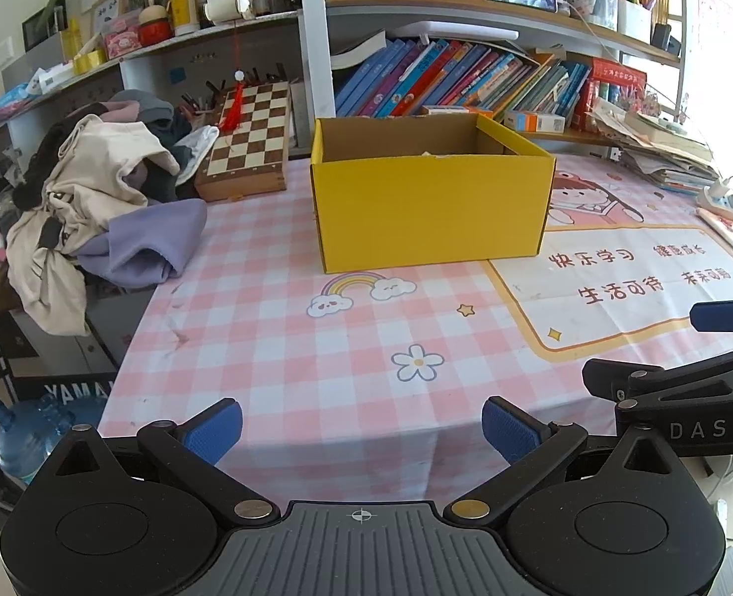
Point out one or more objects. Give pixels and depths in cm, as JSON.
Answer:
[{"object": "yellow box", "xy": [429, 216], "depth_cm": 34.5}]

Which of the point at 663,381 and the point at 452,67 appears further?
the point at 452,67

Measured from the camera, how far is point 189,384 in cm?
27.1

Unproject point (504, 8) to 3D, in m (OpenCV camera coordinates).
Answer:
(0.275, -0.580, 0.534)

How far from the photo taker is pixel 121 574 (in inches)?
1.37

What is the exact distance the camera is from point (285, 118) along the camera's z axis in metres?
0.585

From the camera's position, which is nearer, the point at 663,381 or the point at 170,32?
the point at 663,381

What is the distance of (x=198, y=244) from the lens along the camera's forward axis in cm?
44.8

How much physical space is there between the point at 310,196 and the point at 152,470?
1.641ft

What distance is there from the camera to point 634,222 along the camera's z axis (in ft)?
1.510

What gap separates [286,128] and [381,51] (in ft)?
0.927

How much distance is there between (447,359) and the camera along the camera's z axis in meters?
0.283

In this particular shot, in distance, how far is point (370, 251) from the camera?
0.365 m

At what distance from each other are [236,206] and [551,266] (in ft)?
1.457

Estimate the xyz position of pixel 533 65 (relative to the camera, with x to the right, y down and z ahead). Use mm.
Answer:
(383, -536, 666)

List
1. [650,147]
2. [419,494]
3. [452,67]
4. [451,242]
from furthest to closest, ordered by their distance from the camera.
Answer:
[452,67] > [650,147] > [451,242] > [419,494]

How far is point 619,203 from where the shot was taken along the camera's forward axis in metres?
0.516
